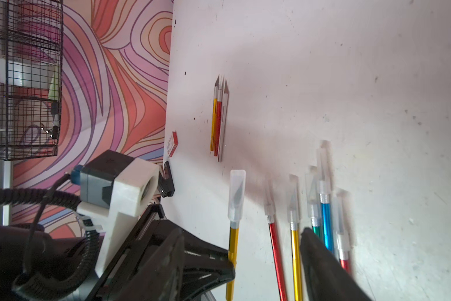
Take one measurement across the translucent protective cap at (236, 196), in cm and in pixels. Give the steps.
True size: about 4.4 cm
Endpoints: (235, 221), (238, 170)
Size in pixels = sqrt((238 - 235)^2 + (221 - 170)^2) = 51 px
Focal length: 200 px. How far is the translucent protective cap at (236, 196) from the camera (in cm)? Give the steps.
Distance from the camera = focal length * true size / size in pixels = 200 * 4.4 / 51 = 17.3 cm
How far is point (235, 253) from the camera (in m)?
0.187
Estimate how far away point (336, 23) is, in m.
0.194
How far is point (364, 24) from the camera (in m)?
0.172
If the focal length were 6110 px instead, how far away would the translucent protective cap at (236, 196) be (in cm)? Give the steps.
Distance from the camera = focal length * true size / size in pixels = 6110 * 4.4 / 51 = 527.1 cm
